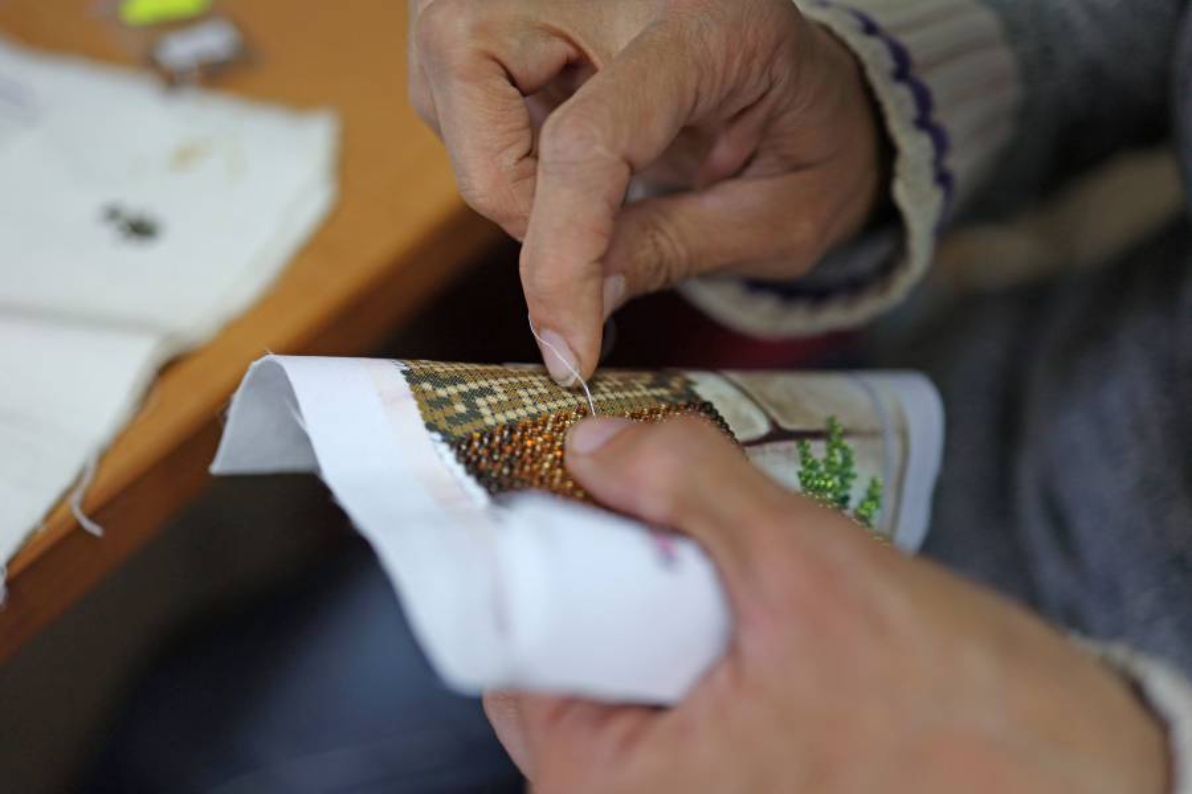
Find the depth of the white backing fabric at (530, 547). Answer in inches. Number only.
12.0
Give me the depth of the surface at (575, 649). Answer in inches. Number only.
12.0
Of the surface at (522, 625) and the surface at (601, 180), which is a longer way from the camera?
surface at (601, 180)
Does the gap between the lens and the surface at (594, 106) exceed 19 inches? Answer yes or no.
no
